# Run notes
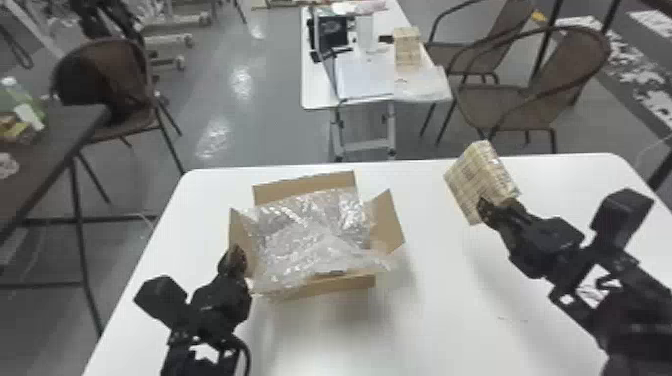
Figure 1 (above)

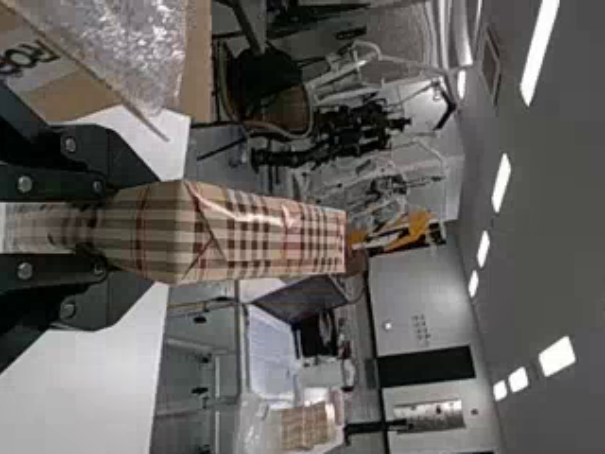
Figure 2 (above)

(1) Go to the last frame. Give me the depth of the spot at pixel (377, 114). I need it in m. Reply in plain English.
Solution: The range from the camera to the spot at pixel (377, 114) is 3.09 meters.
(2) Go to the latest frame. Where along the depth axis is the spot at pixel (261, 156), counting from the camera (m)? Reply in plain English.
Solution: The distance from the camera to the spot at pixel (261, 156) is 3.54 meters.
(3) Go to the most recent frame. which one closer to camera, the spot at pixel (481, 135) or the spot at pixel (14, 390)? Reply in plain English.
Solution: Looking at the spot at pixel (481, 135) and the spot at pixel (14, 390), the camera sits closer to the spot at pixel (14, 390).
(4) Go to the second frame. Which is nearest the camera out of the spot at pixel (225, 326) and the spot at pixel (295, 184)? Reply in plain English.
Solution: Checking the spot at pixel (225, 326) against the spot at pixel (295, 184), the one with less depth is the spot at pixel (225, 326).
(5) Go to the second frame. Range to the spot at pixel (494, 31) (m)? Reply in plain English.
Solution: The camera depth at the spot at pixel (494, 31) is 4.70 meters.
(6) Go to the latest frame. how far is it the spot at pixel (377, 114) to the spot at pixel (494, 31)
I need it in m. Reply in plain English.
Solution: Taking depth into account, the spot at pixel (377, 114) and the spot at pixel (494, 31) are 2.78 meters apart.
